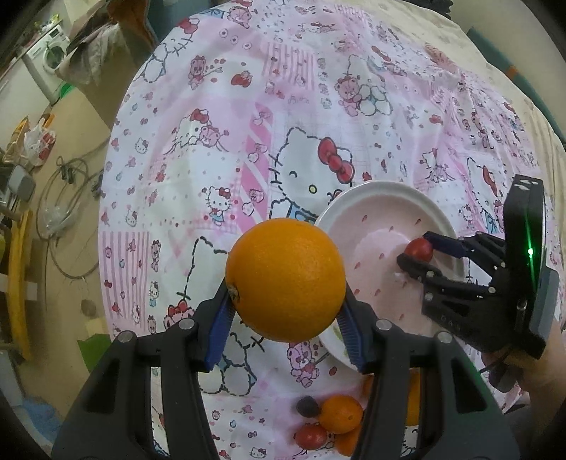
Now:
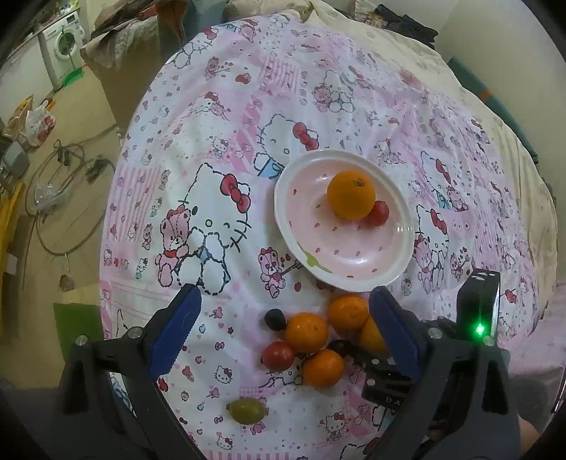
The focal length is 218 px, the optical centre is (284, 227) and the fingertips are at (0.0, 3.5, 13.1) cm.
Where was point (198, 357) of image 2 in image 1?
[232, 443]
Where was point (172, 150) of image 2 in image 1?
[159, 210]
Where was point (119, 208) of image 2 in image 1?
[115, 284]
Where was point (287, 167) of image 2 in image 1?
[318, 220]
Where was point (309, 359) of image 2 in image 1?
[341, 435]
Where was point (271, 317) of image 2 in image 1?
[303, 407]
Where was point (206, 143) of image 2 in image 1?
[198, 201]
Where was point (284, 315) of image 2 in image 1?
[317, 401]
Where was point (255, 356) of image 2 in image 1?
[288, 436]
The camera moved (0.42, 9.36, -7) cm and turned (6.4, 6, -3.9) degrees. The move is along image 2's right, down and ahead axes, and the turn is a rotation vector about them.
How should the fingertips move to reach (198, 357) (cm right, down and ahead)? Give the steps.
Match in image 1: (232, 443)
Lens distortion: too large to triangulate
Depth ≈ 16.4 cm
Right of the camera ≈ -7.9 cm
Down from the camera ≈ 12.0 cm
From the fingertips = (right, down, depth) − fingertips = (-7.9, 12.0, 16.4) − (0.0, 3.5, 13.1) = (-7.9, 8.5, 3.3) cm
Between the fingers? no
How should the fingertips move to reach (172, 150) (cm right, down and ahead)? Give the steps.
Match in image 1: (159, 210)
Lens distortion: too large to triangulate
Depth ≈ 24.5 cm
Right of the camera ≈ -14.5 cm
Down from the camera ≈ -9.9 cm
From the fingertips = (right, down, depth) − fingertips = (-14.5, -9.9, 24.5) − (0.0, 3.5, 13.1) = (-14.5, -13.4, 11.4) cm
Between the fingers? no
